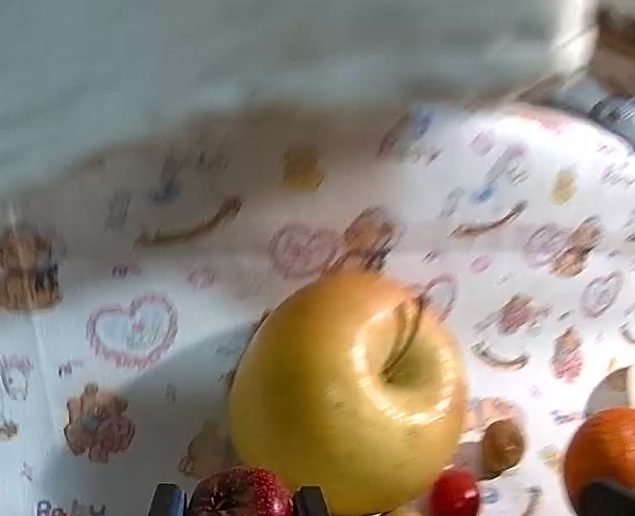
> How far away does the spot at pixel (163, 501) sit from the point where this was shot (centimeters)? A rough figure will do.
about 10 centimeters
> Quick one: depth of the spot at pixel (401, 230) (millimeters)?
about 215 millimeters
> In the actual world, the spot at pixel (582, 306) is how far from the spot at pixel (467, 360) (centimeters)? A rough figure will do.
about 9 centimeters
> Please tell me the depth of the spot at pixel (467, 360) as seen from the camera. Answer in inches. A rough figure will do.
about 10 inches
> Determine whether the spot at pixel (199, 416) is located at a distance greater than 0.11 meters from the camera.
yes
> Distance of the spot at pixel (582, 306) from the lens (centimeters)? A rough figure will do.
about 28 centimeters
